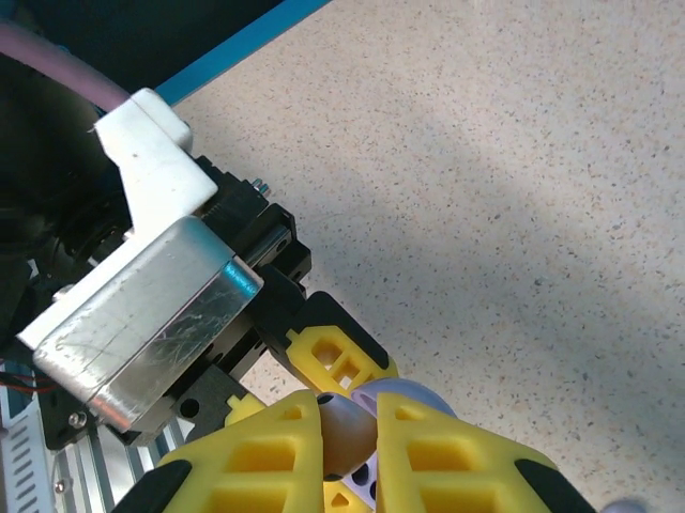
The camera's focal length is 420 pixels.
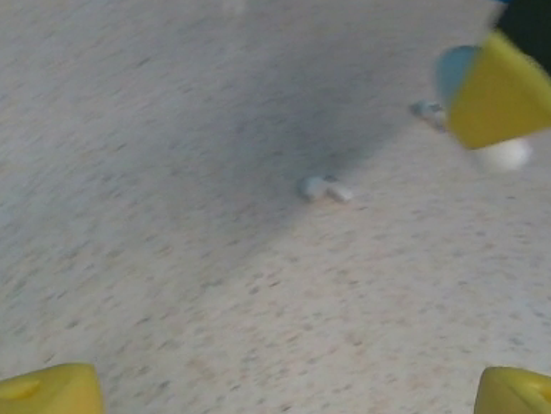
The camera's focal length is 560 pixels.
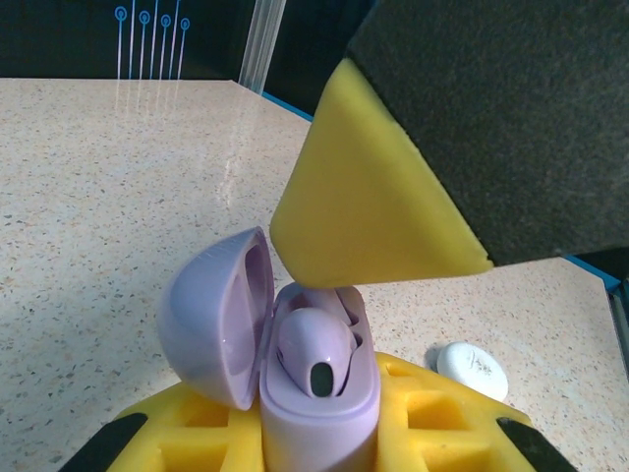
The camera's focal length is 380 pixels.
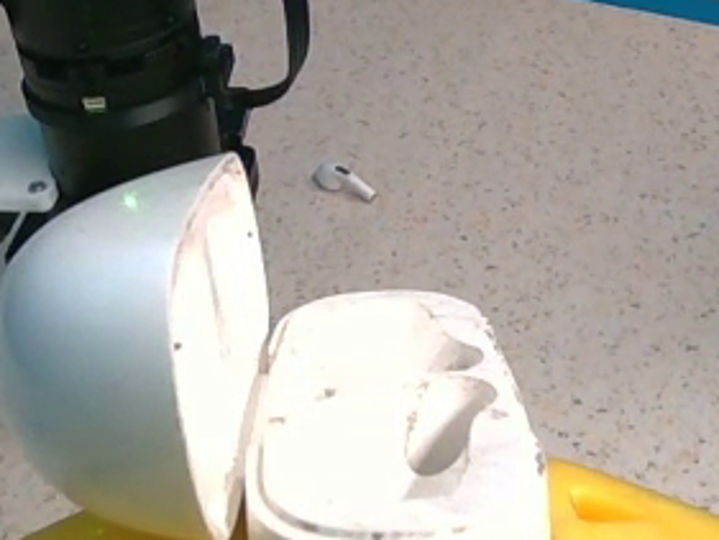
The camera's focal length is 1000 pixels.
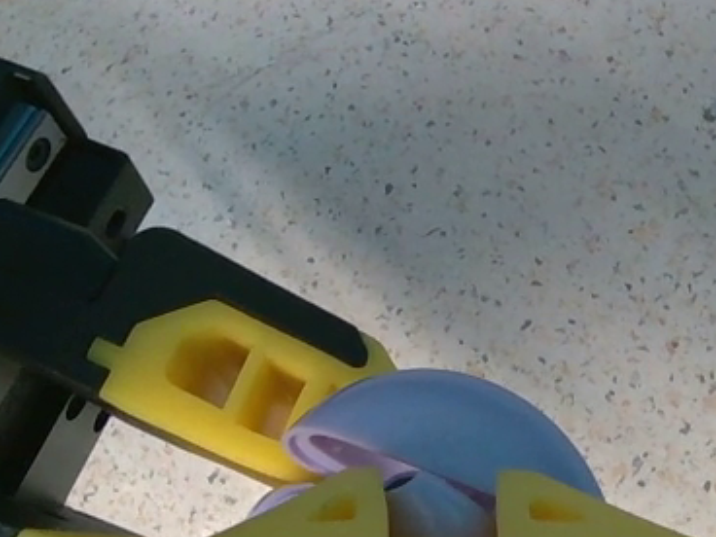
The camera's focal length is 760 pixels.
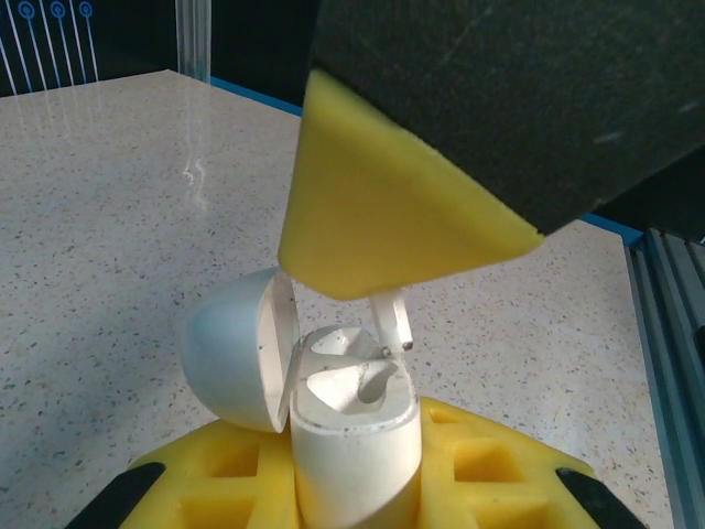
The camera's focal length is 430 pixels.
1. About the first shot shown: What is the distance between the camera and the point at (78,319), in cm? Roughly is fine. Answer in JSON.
{"estimate_cm": 8}
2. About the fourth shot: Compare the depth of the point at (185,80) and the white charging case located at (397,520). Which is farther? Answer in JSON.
{"estimate": "point at (185,80)"}
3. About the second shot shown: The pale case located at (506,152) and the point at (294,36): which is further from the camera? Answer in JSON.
{"estimate": "point at (294,36)"}
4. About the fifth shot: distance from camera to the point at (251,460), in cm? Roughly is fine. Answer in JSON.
{"estimate_cm": 11}
